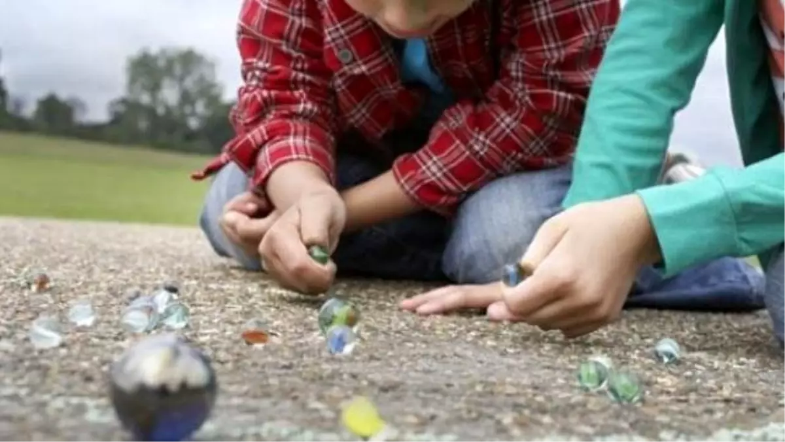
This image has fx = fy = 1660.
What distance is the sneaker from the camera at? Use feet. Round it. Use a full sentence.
The range from the camera to the sneaker is 5 feet.
